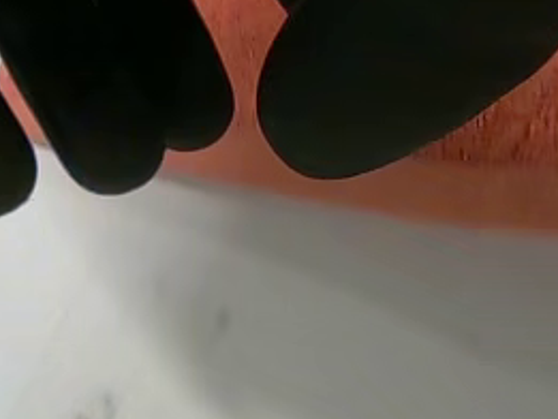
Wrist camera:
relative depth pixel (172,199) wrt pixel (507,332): 0.062m
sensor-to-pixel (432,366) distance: 0.174m
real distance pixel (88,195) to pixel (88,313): 0.039m
